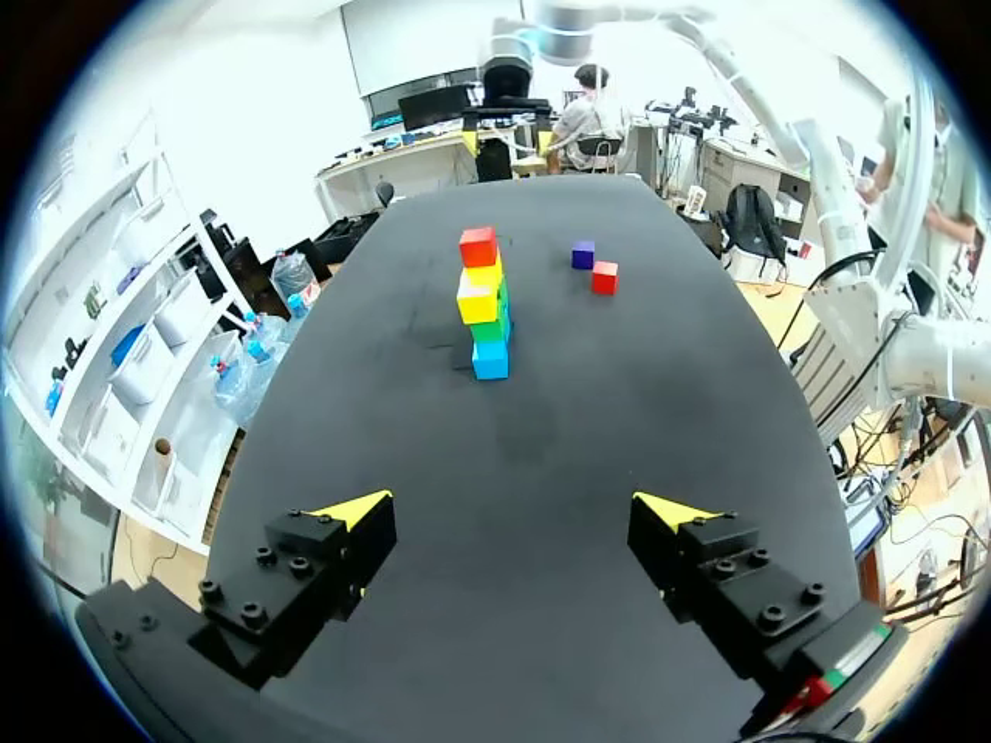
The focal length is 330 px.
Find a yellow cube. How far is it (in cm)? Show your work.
Location: (476, 301)
Edges: (457, 297), (496, 297)
Span in the image = 496 - 457 = 39 px
True span ~ 3.4 cm
Depth = focal length * true span / span in the image = 330 * 3.4 / 39 = 28.8 cm
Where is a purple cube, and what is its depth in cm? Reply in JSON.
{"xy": [582, 254], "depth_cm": 42.2}
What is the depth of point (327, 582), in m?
0.06
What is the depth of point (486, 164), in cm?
211.8
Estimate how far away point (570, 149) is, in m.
1.78
